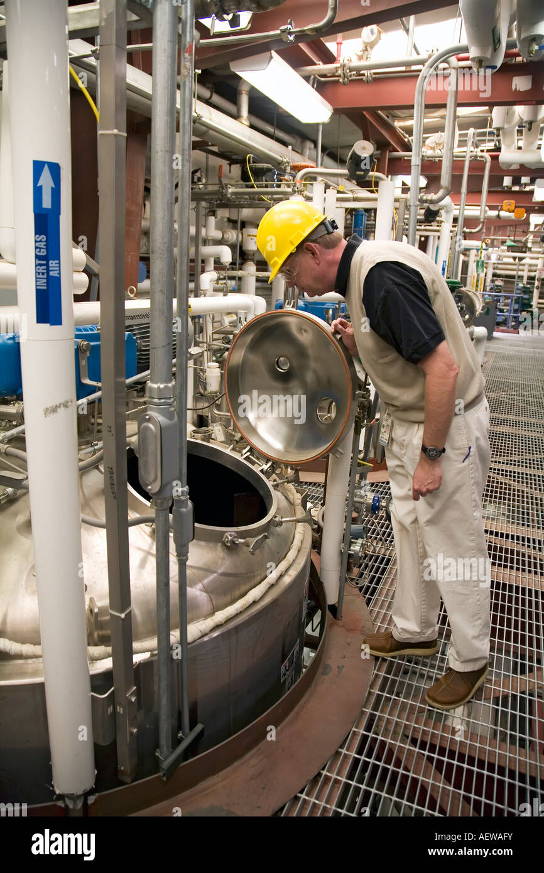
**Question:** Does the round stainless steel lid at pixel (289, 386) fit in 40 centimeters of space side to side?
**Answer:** no

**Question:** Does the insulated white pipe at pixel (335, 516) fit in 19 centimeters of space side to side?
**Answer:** yes

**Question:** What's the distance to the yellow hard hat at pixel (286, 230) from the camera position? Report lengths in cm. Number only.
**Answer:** 247.0

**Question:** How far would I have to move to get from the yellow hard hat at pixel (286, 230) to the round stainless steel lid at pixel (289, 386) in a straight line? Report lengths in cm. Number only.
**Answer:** 71.8

